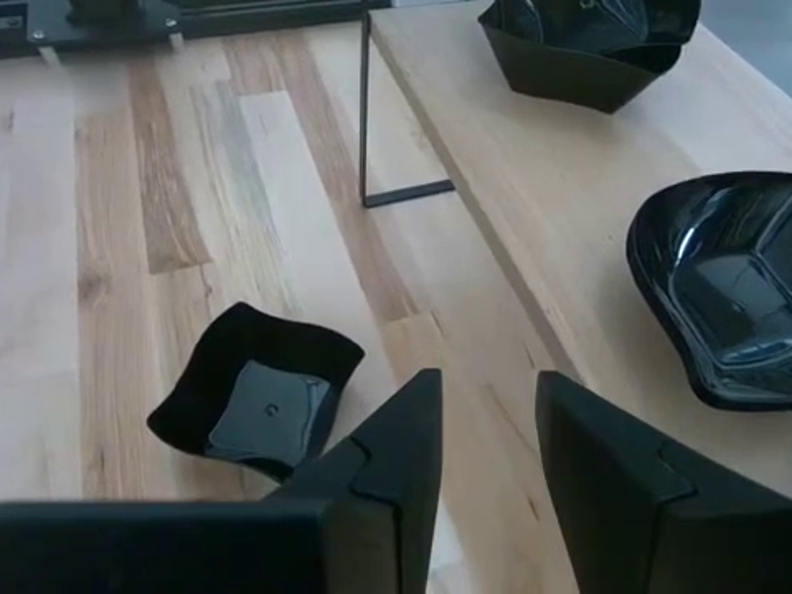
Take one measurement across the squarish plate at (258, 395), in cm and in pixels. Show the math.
Physical size ≈ 8.5 cm
Edge pixels: (189, 361), (333, 423)
Apparent size = √((333 − 189)² + (423 − 361)²) = 157 px
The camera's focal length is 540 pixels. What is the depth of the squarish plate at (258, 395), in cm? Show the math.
Distance = focal length × physical size / apparent size = 540 × 8.5 / 157 = 29.2 cm
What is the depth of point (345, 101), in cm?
48.4
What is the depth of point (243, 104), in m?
0.47
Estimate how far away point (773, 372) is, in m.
0.15
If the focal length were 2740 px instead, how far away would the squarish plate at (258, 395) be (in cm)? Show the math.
Distance = focal length × physical size / apparent size = 2740 × 8.5 / 157 = 148.3 cm
